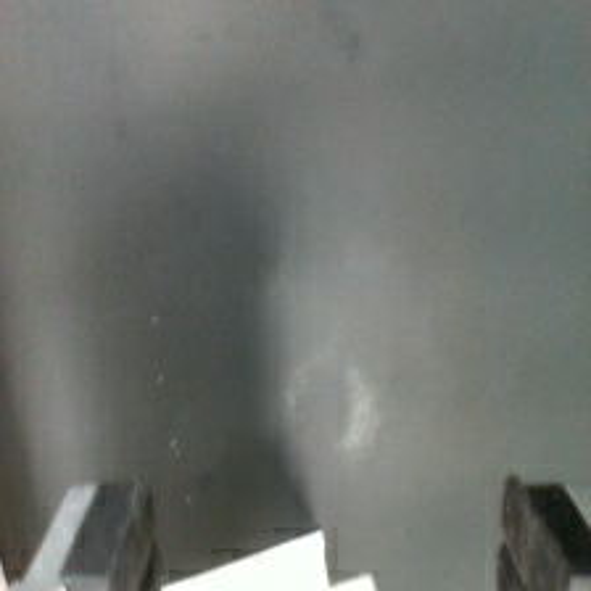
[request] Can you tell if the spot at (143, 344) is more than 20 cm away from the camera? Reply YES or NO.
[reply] NO.
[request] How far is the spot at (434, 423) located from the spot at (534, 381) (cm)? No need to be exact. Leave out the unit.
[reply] 5
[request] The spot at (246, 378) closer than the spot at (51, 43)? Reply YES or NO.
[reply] NO.
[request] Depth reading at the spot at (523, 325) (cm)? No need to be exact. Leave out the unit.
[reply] 17
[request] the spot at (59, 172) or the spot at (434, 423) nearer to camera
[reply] spot at (59, 172)
